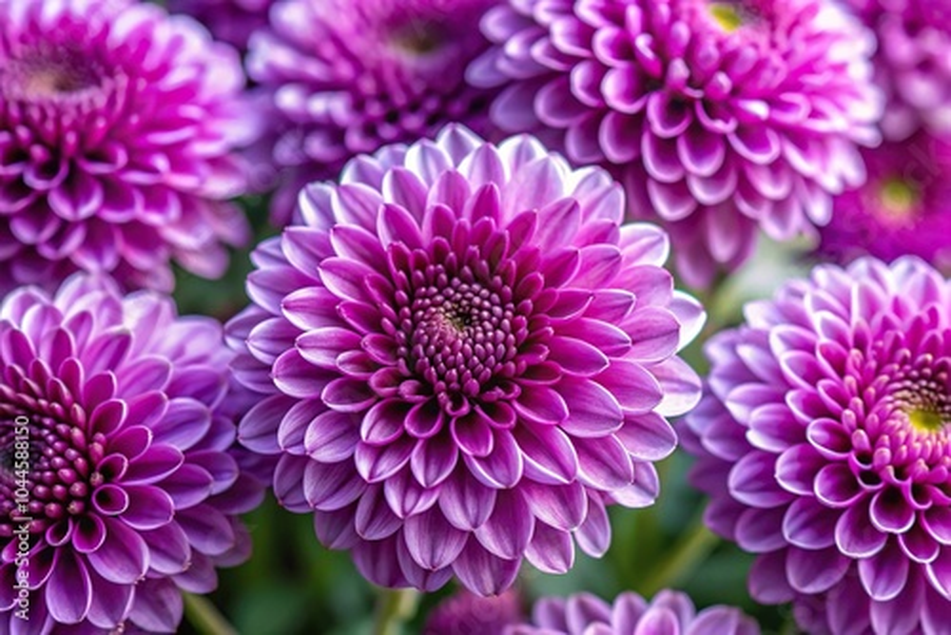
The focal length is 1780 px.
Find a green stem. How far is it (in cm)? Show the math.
Position in the image: (681, 559)
Opposite edges: (645, 596), (708, 531)
Size in the image = sqrt((708 - 645)^2 + (596 - 531)^2) = 91 px
Physical size: about 1.5 cm
Depth = focal length * physical size / size in the image = 1780 * 1.5 / 91 = 29.3 cm
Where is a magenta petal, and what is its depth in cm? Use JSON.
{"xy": [69, 590], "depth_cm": 23.6}
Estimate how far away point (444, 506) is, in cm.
22.9
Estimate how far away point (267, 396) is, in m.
0.243
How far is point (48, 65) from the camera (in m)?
0.293
